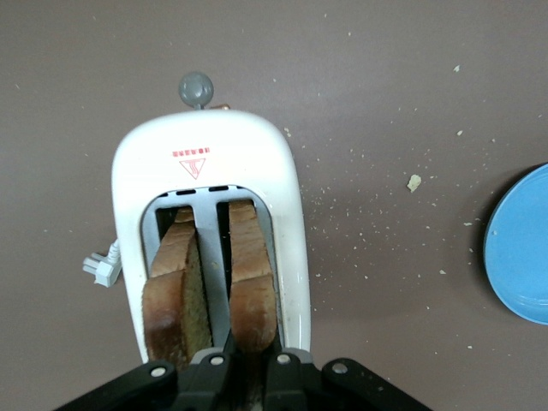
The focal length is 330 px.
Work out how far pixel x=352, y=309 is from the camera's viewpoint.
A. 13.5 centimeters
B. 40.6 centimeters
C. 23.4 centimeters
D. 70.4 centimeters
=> B
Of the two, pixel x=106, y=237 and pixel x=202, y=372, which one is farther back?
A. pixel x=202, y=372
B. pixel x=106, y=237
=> B
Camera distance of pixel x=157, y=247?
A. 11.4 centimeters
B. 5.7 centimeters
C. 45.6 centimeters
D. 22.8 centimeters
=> D
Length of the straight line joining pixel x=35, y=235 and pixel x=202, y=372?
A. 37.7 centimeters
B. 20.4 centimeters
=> A
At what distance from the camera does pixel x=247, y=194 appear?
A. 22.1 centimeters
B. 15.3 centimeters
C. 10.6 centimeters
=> A
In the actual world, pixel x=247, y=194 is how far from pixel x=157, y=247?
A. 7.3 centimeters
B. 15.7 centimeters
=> A
